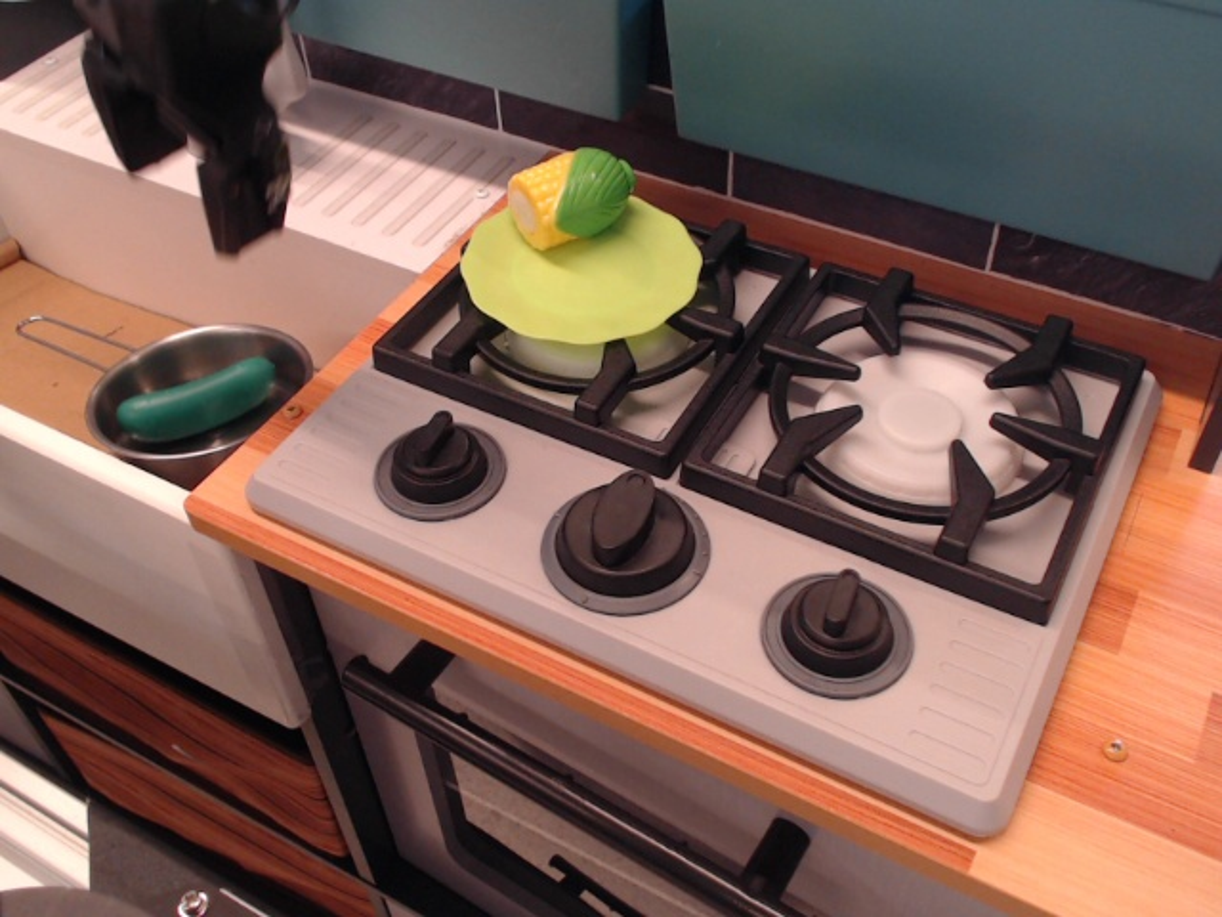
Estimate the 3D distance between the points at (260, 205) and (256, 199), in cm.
0.2
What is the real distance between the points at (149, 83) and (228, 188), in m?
0.04
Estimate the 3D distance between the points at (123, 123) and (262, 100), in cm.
7.3
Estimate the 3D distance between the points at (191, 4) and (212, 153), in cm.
6.2
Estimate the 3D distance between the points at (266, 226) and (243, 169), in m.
0.05
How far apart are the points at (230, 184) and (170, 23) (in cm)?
5.3
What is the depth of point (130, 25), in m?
0.36
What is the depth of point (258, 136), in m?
0.38
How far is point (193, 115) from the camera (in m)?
0.38
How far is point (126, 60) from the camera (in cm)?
38.4
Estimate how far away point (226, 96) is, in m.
0.39
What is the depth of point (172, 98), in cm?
37.9
